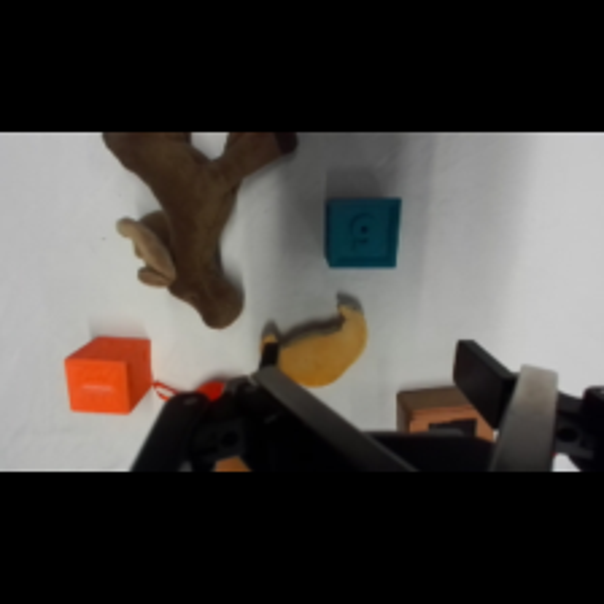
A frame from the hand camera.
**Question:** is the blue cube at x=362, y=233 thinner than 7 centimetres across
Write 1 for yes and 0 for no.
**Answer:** 1

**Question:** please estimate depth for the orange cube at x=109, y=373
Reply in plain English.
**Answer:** Close to 29.6 centimetres.

